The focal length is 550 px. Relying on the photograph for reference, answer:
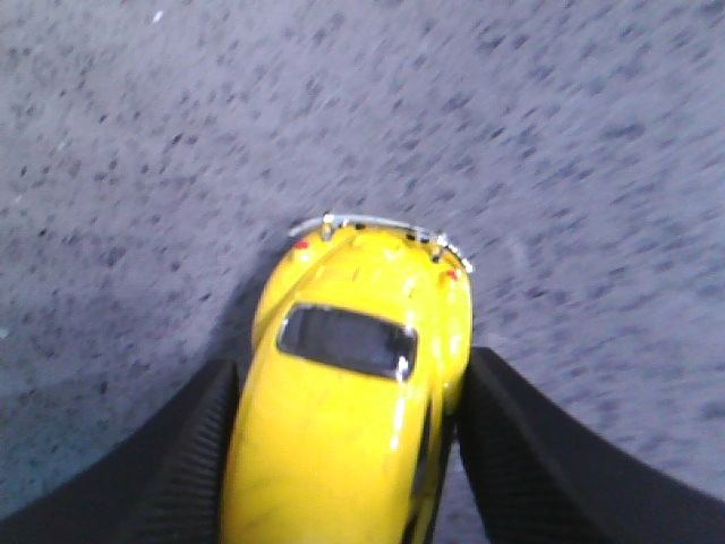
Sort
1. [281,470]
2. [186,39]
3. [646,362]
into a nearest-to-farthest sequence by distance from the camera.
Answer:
[281,470]
[646,362]
[186,39]

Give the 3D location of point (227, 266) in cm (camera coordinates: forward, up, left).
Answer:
(14.8, -0.5, 3.6)

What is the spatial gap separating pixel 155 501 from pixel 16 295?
117mm

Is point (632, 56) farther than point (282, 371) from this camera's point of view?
Yes

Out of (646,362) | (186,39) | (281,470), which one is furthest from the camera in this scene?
(186,39)

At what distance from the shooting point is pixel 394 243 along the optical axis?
0.357ft

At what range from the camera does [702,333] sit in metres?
0.126

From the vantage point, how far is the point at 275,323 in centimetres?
10.1

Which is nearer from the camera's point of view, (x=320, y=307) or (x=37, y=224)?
(x=320, y=307)

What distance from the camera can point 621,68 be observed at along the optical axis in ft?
0.424

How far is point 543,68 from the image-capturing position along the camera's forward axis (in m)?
0.133

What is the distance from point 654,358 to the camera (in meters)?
0.128

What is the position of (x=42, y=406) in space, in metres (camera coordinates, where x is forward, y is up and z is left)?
(0.157, -0.045, 0.090)

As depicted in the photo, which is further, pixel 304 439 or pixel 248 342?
pixel 248 342

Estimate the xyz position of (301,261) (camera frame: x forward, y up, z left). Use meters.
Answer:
(0.111, -0.003, 0.012)

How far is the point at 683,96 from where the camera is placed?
0.127m

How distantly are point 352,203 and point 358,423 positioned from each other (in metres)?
0.064

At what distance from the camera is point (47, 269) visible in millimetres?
157

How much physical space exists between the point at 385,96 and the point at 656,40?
0.207 ft

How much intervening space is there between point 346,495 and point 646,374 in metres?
0.079

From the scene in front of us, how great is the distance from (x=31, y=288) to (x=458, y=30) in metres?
0.135

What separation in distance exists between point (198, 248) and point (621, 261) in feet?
0.347

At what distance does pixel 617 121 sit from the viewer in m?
0.130
